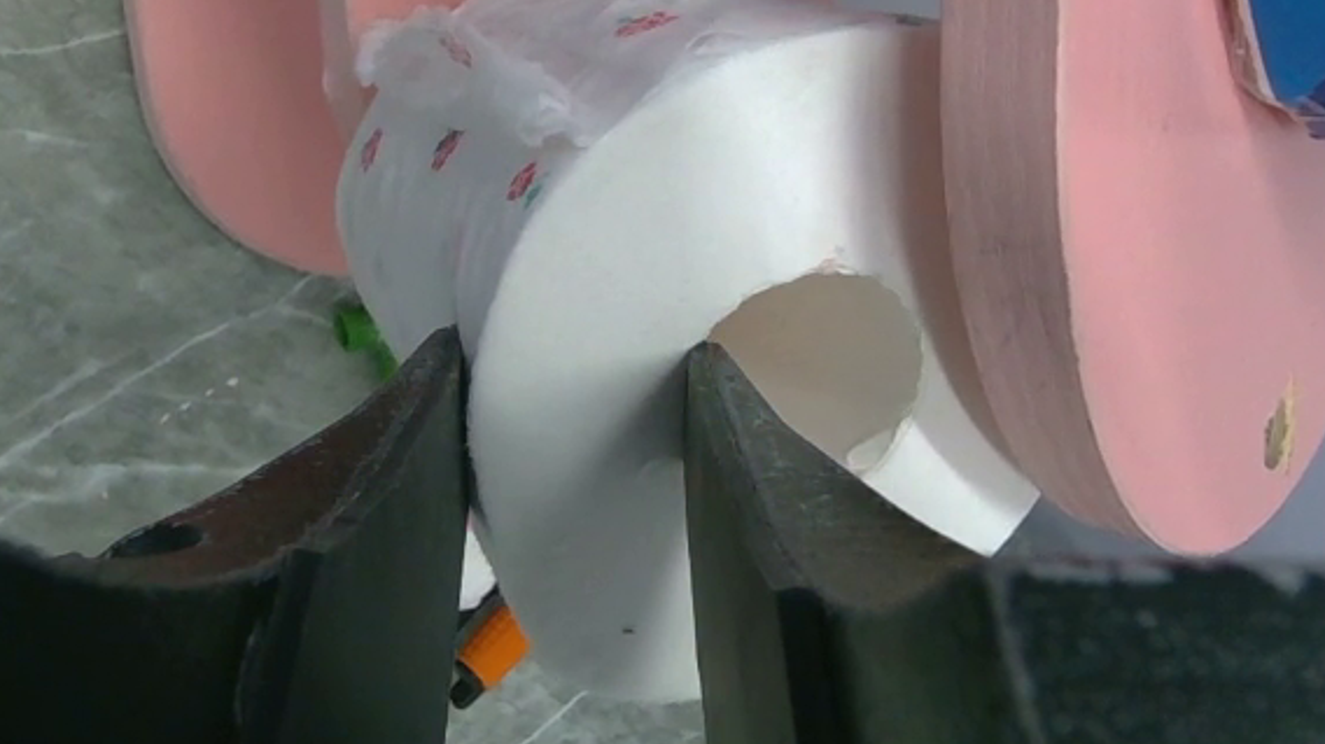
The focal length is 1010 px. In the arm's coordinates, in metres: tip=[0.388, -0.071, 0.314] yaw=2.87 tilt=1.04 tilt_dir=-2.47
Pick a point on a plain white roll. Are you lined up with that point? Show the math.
Plain white roll: at (642, 169)
Spot straight below the gripper: (588, 357)
Error right in the image ≈ -0.002 m
Error up in the image ≈ 0.029 m
Image right, in the arm's axes = (cos(yaw), sin(yaw)) = (cos(2.87), sin(2.87)) = (-0.963, 0.268)
Image up, in the arm's axes = (-sin(yaw), cos(yaw)) = (-0.268, -0.963)
Move = error right * image right + error up * image up = -0.002 * (-0.963, 0.268) + 0.029 * (-0.268, -0.963) = (-0.006, -0.028) m
New position = tip + move = (0.388, -0.071) + (-0.006, -0.028) = (0.382, -0.099) m
Length of the move = sqrt((-0.006)^2 + (-0.028)^2) = 0.029 m
Lined up (within 0.02 m)? 0.029 >= 0.02, so no
